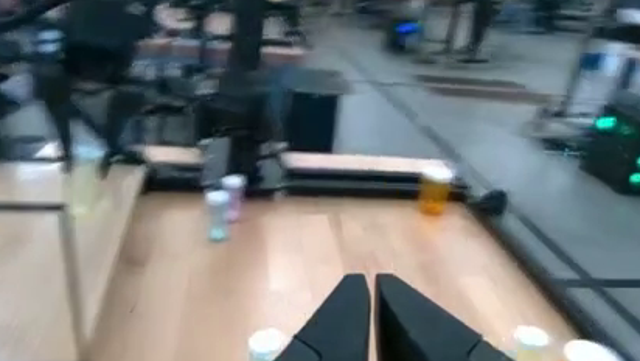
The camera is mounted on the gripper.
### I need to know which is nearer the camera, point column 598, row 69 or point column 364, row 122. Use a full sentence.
Of point column 598, row 69 and point column 364, row 122, nearest the camera position is point column 364, row 122.

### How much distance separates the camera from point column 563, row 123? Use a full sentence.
Along the camera's viewing axis, point column 563, row 123 is 4.67 m out.

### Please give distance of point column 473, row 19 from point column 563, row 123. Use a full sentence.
The segment joining point column 473, row 19 and point column 563, row 123 has a length of 1.83 m.

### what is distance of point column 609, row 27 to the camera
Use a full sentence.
The camera is separated from point column 609, row 27 by 3.84 m.

